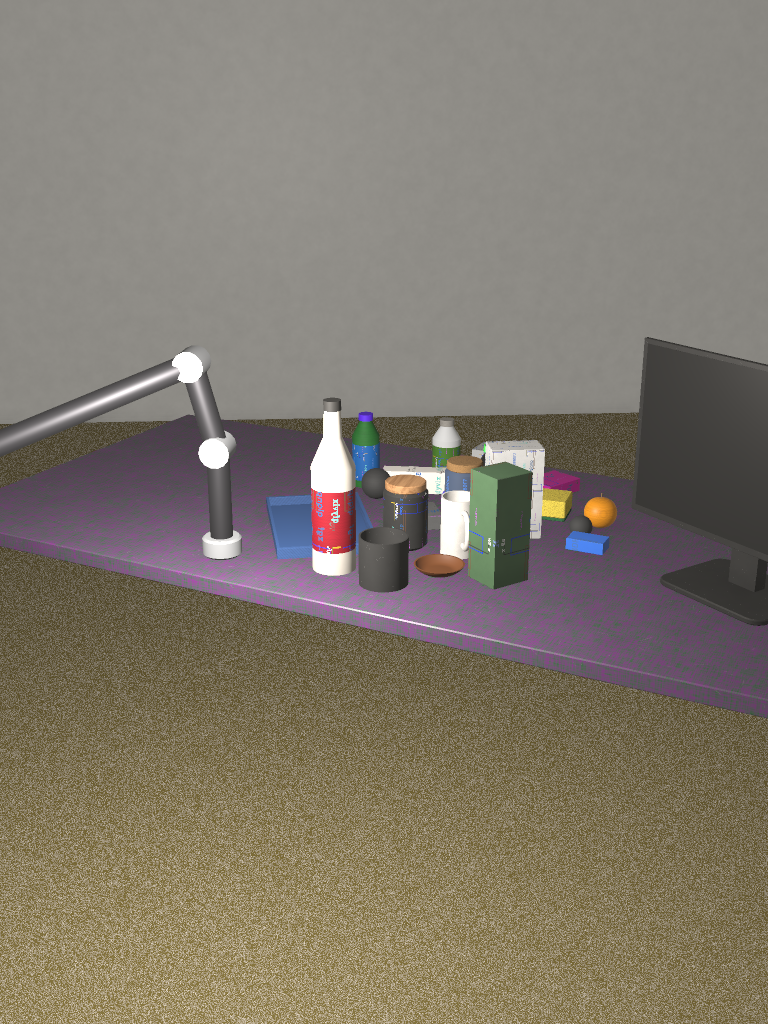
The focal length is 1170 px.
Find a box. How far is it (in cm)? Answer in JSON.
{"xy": [587, 543], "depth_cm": 211.2}
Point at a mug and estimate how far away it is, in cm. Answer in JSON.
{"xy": [455, 523], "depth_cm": 206.6}
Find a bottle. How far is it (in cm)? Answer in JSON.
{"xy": [365, 446], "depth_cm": 242.8}
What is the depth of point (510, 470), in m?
1.941
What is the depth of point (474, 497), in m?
1.956
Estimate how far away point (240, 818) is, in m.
2.562
